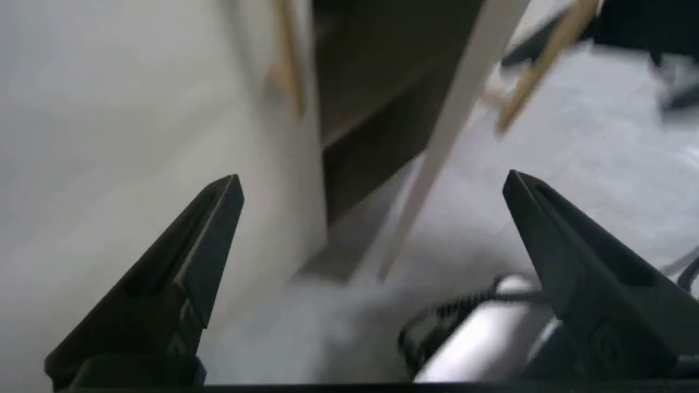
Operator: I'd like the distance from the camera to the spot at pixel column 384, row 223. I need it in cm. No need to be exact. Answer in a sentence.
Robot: The camera sees the spot at pixel column 384, row 223 at a depth of 83 cm.
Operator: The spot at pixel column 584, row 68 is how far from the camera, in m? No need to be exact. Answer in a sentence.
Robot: The spot at pixel column 584, row 68 is at a depth of 1.10 m.
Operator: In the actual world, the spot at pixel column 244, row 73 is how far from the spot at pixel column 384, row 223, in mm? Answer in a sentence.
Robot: The straight-line distance between the spot at pixel column 244, row 73 and the spot at pixel column 384, row 223 is 615 mm.
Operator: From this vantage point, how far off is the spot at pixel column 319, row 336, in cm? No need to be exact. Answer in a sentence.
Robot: In camera coordinates, the spot at pixel column 319, row 336 has a depth of 74 cm.
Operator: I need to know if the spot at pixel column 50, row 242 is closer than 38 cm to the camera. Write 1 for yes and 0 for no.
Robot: 1
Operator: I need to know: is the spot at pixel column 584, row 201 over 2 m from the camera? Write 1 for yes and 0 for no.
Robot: 0
